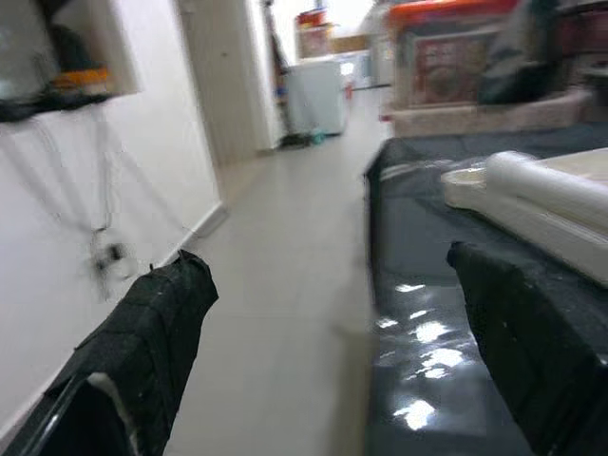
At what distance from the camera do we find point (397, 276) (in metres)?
0.380

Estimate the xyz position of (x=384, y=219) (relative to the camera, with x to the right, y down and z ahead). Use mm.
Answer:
(99, -11, 511)

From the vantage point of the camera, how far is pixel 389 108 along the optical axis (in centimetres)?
121.7

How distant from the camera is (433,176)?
2.048 ft

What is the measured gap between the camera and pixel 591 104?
0.905 m

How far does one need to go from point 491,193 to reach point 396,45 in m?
0.810

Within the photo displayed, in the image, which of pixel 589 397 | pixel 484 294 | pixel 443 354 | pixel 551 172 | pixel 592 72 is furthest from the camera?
pixel 592 72

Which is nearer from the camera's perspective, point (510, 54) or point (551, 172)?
point (551, 172)

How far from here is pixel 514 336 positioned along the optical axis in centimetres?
7.7

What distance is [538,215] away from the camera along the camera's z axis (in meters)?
0.414

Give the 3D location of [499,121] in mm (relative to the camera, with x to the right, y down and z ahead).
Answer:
(556, -314, 1135)

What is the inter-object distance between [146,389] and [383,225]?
1.460ft

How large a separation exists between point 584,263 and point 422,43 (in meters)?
0.933

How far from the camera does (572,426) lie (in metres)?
0.063

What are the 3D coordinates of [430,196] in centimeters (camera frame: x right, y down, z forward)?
(17.2, -4.5, 55.0)

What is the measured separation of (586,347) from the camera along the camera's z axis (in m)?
0.060

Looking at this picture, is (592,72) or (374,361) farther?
(592,72)

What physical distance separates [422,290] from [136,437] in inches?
12.59

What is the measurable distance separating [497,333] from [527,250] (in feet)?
1.259

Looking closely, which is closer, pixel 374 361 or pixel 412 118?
pixel 374 361

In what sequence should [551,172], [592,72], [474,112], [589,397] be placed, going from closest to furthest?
[589,397] → [551,172] → [592,72] → [474,112]

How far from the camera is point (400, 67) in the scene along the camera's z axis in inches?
45.41
